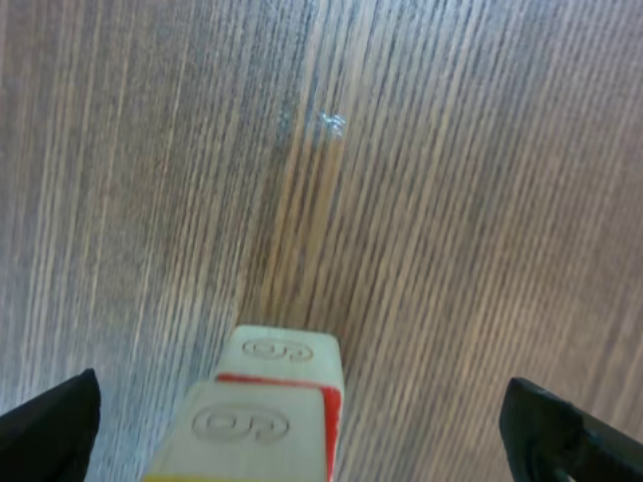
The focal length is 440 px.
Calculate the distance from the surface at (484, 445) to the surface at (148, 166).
Roughly 12.6 centimetres
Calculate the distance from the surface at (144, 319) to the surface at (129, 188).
Roughly 3.8 centimetres
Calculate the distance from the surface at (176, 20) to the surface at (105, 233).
Roughly 6.0 centimetres
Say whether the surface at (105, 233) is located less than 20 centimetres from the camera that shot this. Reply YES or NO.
YES
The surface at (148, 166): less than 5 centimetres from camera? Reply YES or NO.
NO
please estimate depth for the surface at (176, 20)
Roughly 10.8 centimetres
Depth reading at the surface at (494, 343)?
Roughly 12.6 centimetres
